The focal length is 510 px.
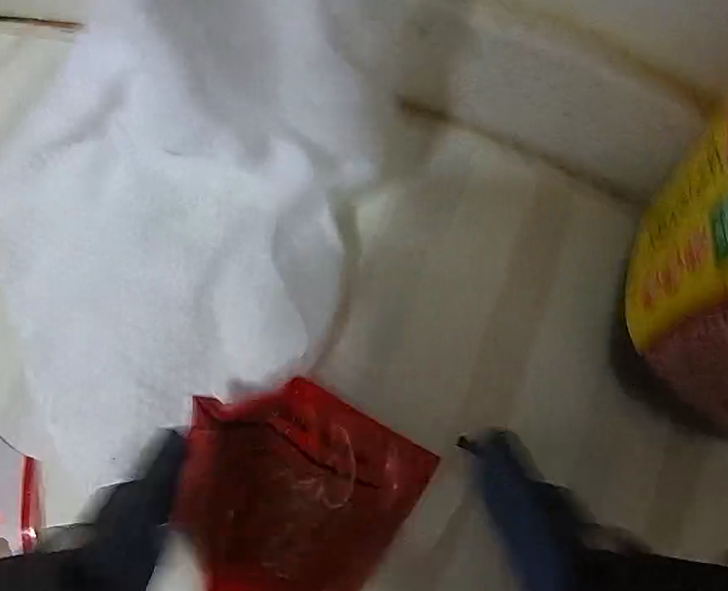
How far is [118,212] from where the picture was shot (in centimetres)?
14.4

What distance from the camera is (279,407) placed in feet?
0.37

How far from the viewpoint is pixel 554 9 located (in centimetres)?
11.7

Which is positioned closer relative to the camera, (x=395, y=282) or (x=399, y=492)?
(x=399, y=492)

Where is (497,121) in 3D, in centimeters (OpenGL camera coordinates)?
(4.3, 5.5, -15.2)

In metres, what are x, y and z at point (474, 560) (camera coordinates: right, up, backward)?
(0.029, -0.067, -0.116)

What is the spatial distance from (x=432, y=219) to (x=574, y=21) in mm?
72

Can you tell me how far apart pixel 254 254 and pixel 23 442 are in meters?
0.09

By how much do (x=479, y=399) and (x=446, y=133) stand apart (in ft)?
0.28

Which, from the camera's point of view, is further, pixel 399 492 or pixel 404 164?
pixel 404 164

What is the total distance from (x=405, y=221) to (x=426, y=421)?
0.186 feet

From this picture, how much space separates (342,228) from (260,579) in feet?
0.30

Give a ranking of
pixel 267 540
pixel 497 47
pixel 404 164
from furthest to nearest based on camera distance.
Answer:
pixel 404 164
pixel 497 47
pixel 267 540

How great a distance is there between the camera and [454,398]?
12.9 cm

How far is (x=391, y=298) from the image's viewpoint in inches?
5.45

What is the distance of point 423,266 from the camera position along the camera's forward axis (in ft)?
0.47

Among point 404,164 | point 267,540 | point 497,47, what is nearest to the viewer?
point 267,540

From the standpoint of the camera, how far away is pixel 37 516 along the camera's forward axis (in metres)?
0.11

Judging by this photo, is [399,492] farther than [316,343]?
No

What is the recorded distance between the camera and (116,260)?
0.14 metres

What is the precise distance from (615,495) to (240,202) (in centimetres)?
13.3

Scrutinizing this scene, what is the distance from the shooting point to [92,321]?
134 mm

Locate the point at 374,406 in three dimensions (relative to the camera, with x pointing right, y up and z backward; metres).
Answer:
(0.003, -0.028, -0.127)
